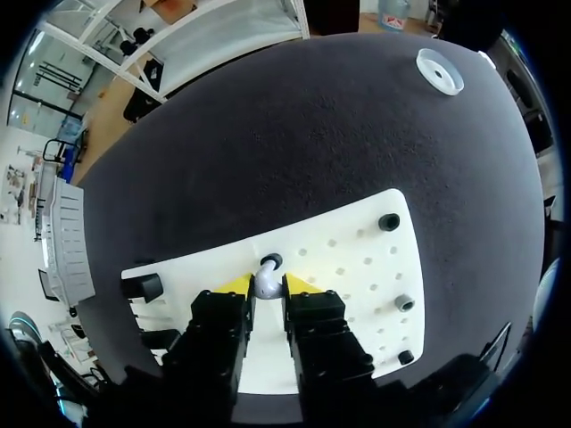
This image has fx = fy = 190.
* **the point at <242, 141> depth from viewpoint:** 5.8 inches
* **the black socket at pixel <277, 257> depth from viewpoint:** 4.9 inches
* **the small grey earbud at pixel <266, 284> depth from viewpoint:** 3.9 inches
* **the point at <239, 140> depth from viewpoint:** 5.8 inches
